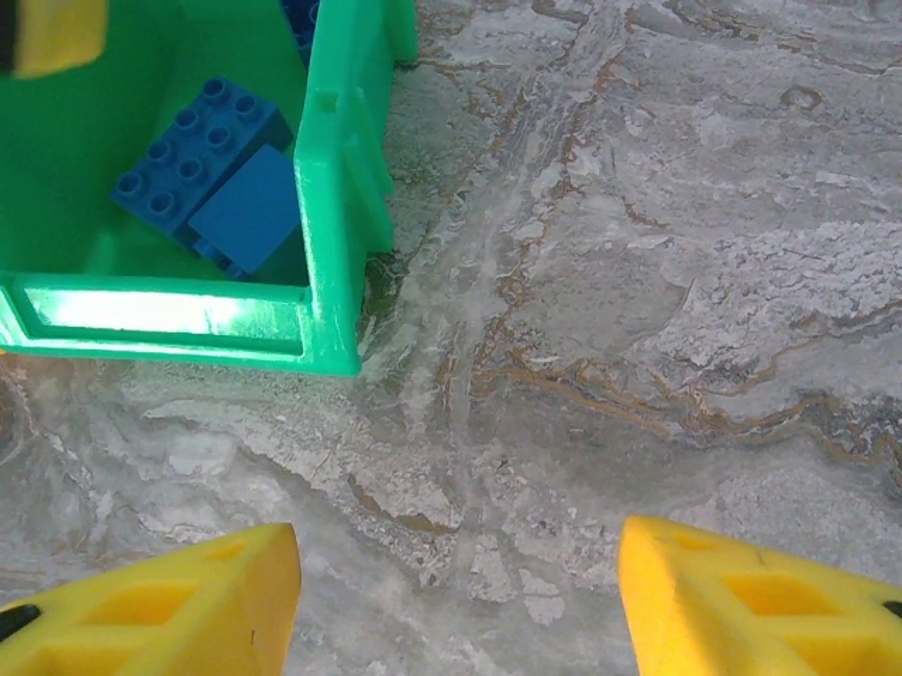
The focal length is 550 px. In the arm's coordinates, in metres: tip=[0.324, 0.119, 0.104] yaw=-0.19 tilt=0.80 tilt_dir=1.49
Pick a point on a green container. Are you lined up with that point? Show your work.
Green container: at (95, 285)
Going straight down, the gripper lands at: (489, 542)
Offset right in the image ≈ -0.111 m
Offset up in the image ≈ 0.074 m
Image right, in the arm's axes = (cos(yaw), sin(yaw)) = (cos(-0.19), sin(-0.19)) = (0.982, -0.189)
Image up, in the arm's axes = (-sin(yaw), cos(yaw)) = (0.189, 0.982)
Move = offset right × image right + offset up × image up = -0.111 × (0.982, -0.189) + 0.074 × (0.189, 0.982) = (-0.095, 0.094) m
Goal = tip + move = (0.324, 0.119) + (-0.095, 0.094) = (0.229, 0.213) m
Length of the move = √((-0.095)² + 0.094²) = 0.134 m
Lined up (within 0.02 m)? 0.134 ≥ 0.02, so no
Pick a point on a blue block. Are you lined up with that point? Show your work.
Blue block: at (227, 123)
Going straight down, the gripper lands at: (489, 542)
Offset right in the image ≈ -0.091 m
Offset up in the image ≈ 0.151 m
Image right, in the arm's axes = (cos(yaw), sin(yaw)) = (cos(-0.19), sin(-0.19)) = (0.982, -0.189)
Image up, in the arm's axes = (-sin(yaw), cos(yaw)) = (0.189, 0.982)
Move = offset right × image right + offset up × image up = -0.091 × (0.982, -0.189) + 0.151 × (0.189, 0.982) = (-0.061, 0.165) m
Goal = tip + move = (0.324, 0.119) + (-0.061, 0.165) = (0.263, 0.284) m
Length of the move = √((-0.061)² + 0.165²) = 0.176 m
Lined up (within 0.02 m)? 0.176 ≥ 0.02, so no
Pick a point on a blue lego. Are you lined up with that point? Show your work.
Blue lego: at (302, 27)
Going straight down, the gripper lands at: (489, 542)
Offset right in the image ≈ -0.066 m
Offset up in the image ≈ 0.198 m
Image right, in the arm's axes = (cos(yaw), sin(yaw)) = (cos(-0.19), sin(-0.19)) = (0.982, -0.189)
Image up, in the arm's axes = (-sin(yaw), cos(yaw)) = (0.189, 0.982)
Move = offset right × image right + offset up × image up = -0.066 × (0.982, -0.189) + 0.198 × (0.189, 0.982) = (-0.027, 0.207) m
Goal = tip + move = (0.324, 0.119) + (-0.027, 0.207) = (0.297, 0.326) m
Length of the move = √((-0.027)² + 0.207²) = 0.209 m
Lined up (within 0.02 m)? 0.209 ≥ 0.02, so no
